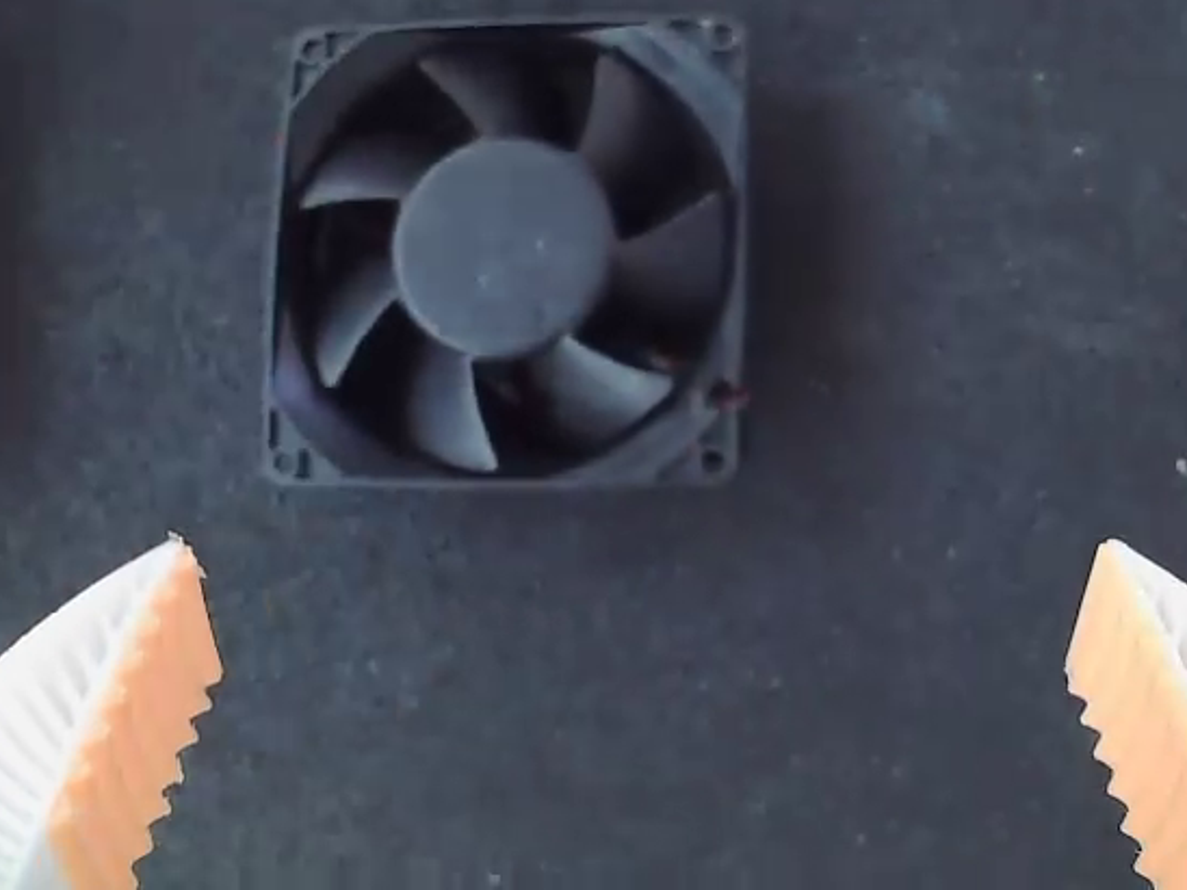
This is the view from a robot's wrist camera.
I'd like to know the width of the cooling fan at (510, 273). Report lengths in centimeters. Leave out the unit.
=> 9.3
